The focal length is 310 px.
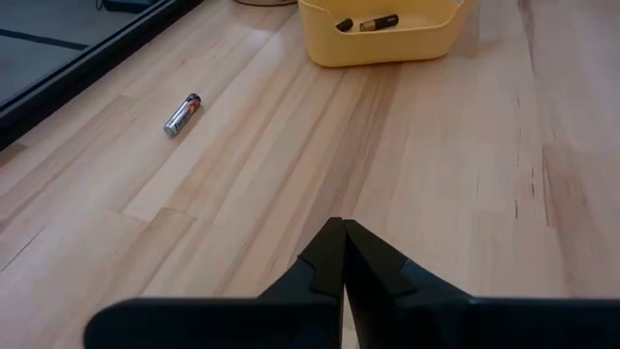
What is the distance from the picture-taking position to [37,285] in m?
0.170

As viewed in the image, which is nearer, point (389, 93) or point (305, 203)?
point (305, 203)

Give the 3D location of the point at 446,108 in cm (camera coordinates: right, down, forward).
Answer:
(10.8, -5.6, 25.1)

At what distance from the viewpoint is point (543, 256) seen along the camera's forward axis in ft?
0.556

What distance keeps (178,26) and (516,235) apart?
0.390 meters

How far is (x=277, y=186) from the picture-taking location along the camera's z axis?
207mm

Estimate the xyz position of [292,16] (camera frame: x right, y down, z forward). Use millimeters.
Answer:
(-24, -189, 368)

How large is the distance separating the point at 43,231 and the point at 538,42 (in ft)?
1.452

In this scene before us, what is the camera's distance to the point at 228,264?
0.570 feet

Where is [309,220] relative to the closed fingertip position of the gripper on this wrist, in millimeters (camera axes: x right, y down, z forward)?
(-12, 7, 80)

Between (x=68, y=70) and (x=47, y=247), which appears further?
(x=68, y=70)

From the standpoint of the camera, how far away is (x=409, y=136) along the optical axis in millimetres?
232

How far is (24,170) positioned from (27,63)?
2444mm

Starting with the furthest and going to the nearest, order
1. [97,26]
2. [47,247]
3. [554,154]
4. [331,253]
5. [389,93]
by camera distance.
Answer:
1. [97,26]
2. [389,93]
3. [554,154]
4. [47,247]
5. [331,253]

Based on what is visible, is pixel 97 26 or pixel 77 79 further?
pixel 97 26

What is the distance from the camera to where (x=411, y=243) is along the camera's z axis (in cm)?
17.8

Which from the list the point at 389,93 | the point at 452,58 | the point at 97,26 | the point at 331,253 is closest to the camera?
the point at 331,253

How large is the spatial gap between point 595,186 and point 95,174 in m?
0.334

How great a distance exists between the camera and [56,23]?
2.295 m

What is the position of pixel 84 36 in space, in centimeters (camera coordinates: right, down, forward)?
(-157.6, -97.8, 215.1)

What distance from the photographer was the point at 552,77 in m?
0.273

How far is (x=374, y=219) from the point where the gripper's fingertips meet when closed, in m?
0.084

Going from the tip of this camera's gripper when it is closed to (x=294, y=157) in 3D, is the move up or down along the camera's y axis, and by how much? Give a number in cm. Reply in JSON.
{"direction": "up", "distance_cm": 3.3}

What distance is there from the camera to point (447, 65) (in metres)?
0.291

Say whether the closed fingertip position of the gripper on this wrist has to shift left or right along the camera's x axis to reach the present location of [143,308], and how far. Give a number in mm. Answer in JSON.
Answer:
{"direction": "left", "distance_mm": 29}

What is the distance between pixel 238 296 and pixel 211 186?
0.078 metres

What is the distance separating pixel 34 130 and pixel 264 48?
0.213 m
